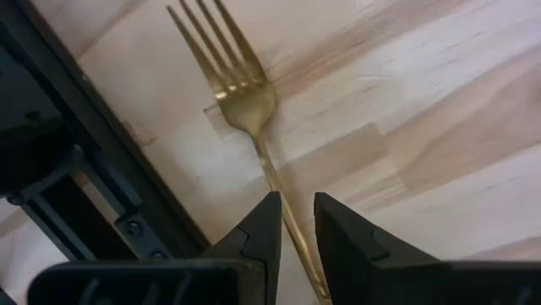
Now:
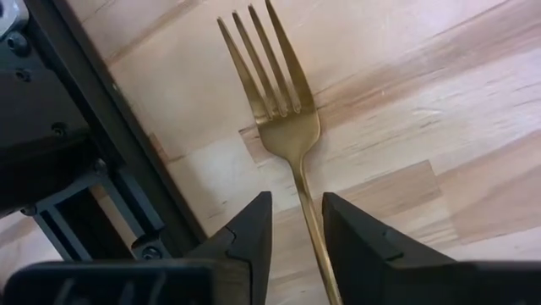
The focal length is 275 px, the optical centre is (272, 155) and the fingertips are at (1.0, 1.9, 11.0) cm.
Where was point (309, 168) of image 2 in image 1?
[268, 139]
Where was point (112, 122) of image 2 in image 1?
[84, 111]
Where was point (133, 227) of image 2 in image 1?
[115, 207]
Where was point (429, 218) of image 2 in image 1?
[380, 175]
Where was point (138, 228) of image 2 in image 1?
[120, 207]
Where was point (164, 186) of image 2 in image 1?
[140, 167]
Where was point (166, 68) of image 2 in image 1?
[128, 57]
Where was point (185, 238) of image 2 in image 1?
[164, 213]
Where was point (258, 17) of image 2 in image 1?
[204, 2]
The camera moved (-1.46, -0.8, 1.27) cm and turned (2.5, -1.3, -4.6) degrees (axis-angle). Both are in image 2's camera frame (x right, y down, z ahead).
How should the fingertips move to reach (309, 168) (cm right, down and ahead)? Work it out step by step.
Same point in image 1: (268, 139)
Lens distortion: small
Without the rotation = (268, 139) rotated by (-2.5, 1.3, 4.6) degrees = (275, 151)
Parallax in x = 275 − 309 = -34 px
Pixels from centre = 275 − 272 = 3 px
Depth = (focal length × move right − pixels from centre × move ahead) / parallax = (275 × (-1.46) − 3 × 1.27) / (-34) = (-401.5 − 3.81) / (-34) = -405.31 / (-34) = 11.9 cm
Right of the camera = (x − centre x) × depth / focal length = (309 − 272) × 11.9 / 275 = 1.6 cm
Down from the camera = (y − centre y) × depth / focal length = (168 − 155) × 11.9 / 275 = 0.6 cm
From the fingertips = (right, down, depth) − fingertips = (1.6, 0.6, 11.9) − (1.0, 1.9, 11.0) = (0.6, -1.3, 0.9) cm
Between the fingers? maybe
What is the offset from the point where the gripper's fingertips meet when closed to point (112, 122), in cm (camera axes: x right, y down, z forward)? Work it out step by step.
Same point in image 1: (84, 111)
Lens distortion: small
Without the rotation = (84, 111) rotated by (-2.5, 1.3, 4.6) degrees = (98, 109)
Parallax in x = 98 − 112 = -14 px
Pixels from centre = 98 − 272 = -174 px
Depth = (focal length × move right − pixels from centre × move ahead) / parallax = (275 × (-1.46) − (-174) × 1.27) / (-14) = (-401.5 − (-220.98)) / (-14) = -180.52 / (-14) = 12.9 cm
Right of the camera = (x − centre x) × depth / focal length = (112 − 272) × 12.9 / 275 = -7.5 cm
Down from the camera = (y − centre y) × depth / focal length = (122 − 155) × 12.9 / 275 = -1.5 cm
From the fingertips = (right, down, depth) − fingertips = (-7.5, -1.5, 12.9) − (1.0, 1.9, 11.0) = (-8.5, -3.4, 1.9) cm
Between the fingers? no
